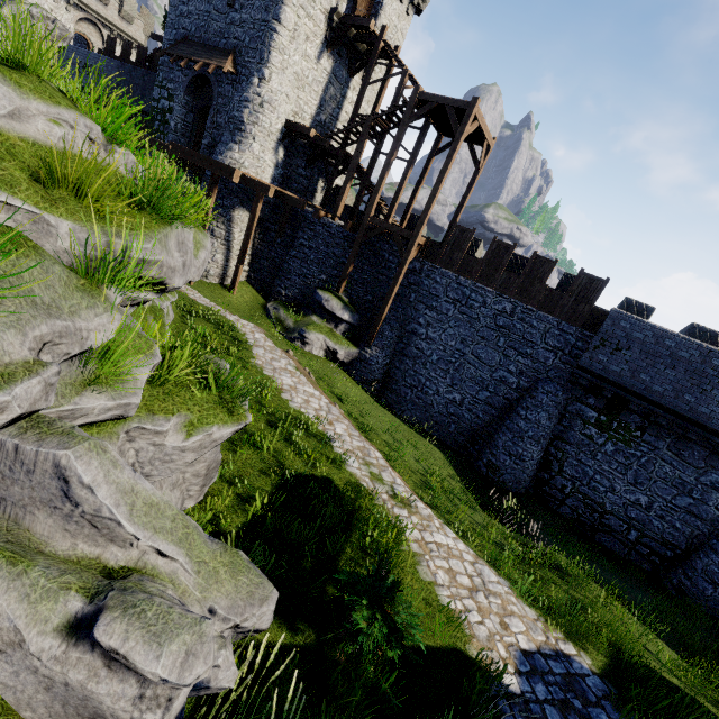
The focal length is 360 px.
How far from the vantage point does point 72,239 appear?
12.7 feet

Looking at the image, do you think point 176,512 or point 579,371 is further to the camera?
point 579,371

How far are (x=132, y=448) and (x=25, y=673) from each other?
2.38m

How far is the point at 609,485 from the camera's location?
1526 cm

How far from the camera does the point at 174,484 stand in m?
5.49

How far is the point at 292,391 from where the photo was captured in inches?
456

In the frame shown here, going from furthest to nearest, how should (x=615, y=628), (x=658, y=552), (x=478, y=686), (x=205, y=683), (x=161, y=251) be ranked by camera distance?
(x=658, y=552)
(x=615, y=628)
(x=478, y=686)
(x=161, y=251)
(x=205, y=683)

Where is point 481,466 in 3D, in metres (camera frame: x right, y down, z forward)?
(5.59, 4.92, 16.50)

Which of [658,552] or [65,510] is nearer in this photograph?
[65,510]

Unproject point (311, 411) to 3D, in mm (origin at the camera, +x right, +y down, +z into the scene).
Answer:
(-1451, 1587, 10922)

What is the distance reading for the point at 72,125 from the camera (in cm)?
454

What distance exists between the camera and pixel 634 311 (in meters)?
17.4

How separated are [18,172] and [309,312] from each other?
16113 mm

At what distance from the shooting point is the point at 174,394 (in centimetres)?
502

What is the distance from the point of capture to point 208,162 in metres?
16.6

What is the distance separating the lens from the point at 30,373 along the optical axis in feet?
8.11

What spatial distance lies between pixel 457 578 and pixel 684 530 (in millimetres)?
12903

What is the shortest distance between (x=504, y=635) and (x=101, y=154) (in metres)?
10.3

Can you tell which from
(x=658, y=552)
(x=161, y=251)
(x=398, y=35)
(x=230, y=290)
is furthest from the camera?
(x=398, y=35)

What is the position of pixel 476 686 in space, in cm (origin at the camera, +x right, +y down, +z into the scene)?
(174, 484, 532)

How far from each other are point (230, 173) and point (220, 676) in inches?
690

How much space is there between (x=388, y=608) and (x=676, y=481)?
14.8 metres
